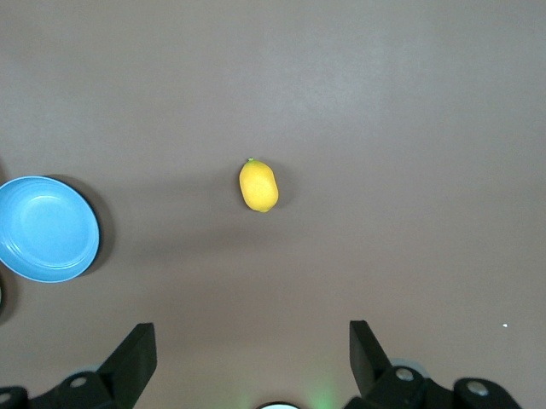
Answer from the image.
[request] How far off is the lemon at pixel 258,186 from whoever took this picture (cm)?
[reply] Approximately 53.1 centimetres.
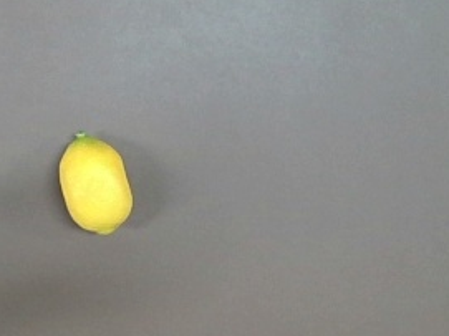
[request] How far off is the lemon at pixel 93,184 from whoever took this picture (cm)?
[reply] Approximately 55.1 centimetres.
